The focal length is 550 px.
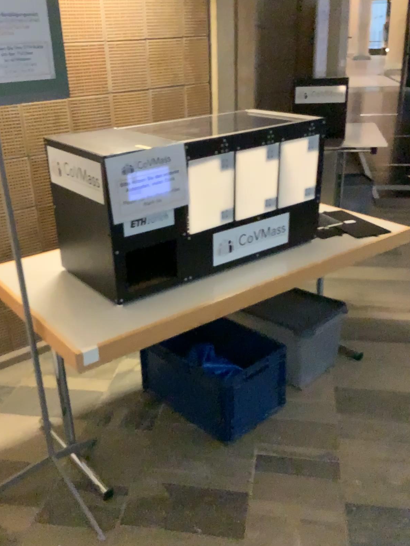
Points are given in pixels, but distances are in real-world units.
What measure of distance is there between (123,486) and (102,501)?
0.34ft

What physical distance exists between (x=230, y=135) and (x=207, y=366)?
1.01 m

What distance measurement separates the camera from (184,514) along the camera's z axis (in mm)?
1962

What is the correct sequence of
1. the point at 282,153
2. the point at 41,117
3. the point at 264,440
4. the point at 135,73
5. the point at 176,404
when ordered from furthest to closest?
the point at 135,73
the point at 41,117
the point at 176,404
the point at 264,440
the point at 282,153

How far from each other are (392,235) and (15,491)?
190 centimetres

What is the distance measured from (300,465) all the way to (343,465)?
169 millimetres

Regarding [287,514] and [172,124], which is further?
[172,124]

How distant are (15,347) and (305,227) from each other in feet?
5.45

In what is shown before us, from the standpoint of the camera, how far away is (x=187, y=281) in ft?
6.68

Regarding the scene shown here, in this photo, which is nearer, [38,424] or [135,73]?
[38,424]

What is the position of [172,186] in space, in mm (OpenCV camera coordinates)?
(-111, -289, 1836)

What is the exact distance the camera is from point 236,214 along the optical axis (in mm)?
2073

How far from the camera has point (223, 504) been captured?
6.57 feet

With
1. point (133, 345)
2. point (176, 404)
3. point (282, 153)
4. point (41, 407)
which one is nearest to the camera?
point (133, 345)

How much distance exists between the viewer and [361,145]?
15.6 ft

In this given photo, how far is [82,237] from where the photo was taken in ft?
6.34

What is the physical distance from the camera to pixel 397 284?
12.1ft

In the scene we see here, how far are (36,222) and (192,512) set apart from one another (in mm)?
1537

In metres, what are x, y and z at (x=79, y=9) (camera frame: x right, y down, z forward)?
(-0.61, -1.27, 2.64)

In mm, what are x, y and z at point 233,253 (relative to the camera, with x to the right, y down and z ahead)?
(110, -77, 2123)

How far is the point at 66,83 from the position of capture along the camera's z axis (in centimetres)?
271

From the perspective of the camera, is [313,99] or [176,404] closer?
[176,404]

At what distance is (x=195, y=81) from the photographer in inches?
127
